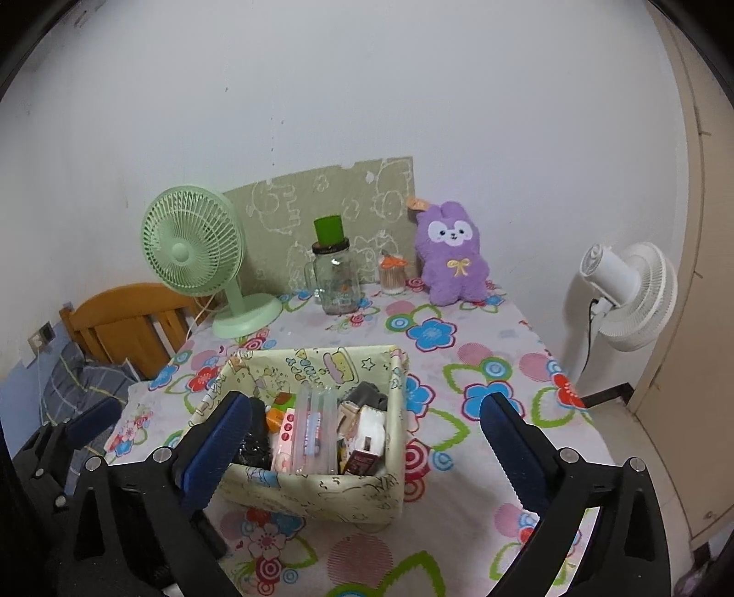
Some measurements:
In three-dimensional space, how far apart are point [311, 293] and point [185, 385]? Answer: roughly 0.355m
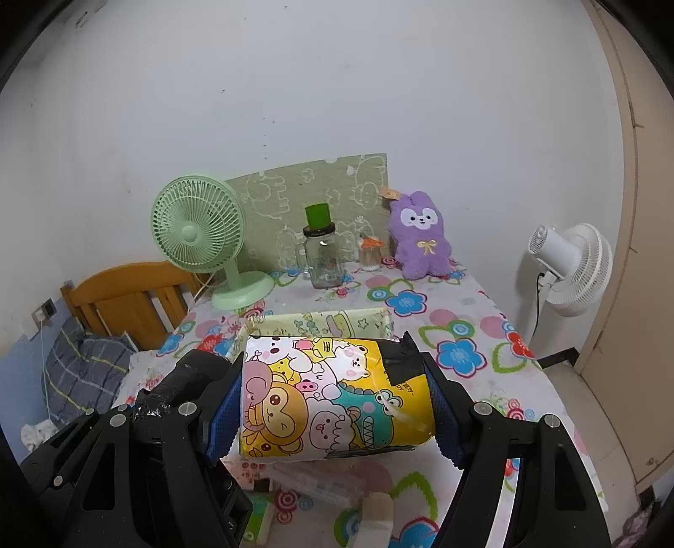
In three-dimensional space, how far apart are point [532, 419] and point [214, 453]? Answer: roughly 0.346m
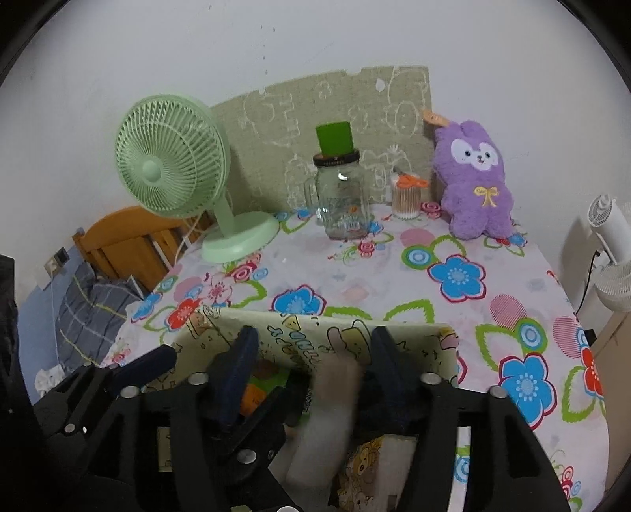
In three-dimensional space, how far apart are point [150, 316] and point [429, 253]? Answer: roughly 0.464m
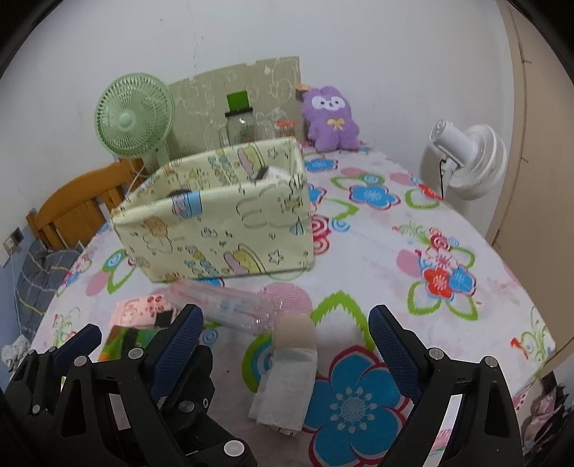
In three-dimensional space, how far apart are point [411, 246] and point [257, 167]? Answer: roughly 0.220m
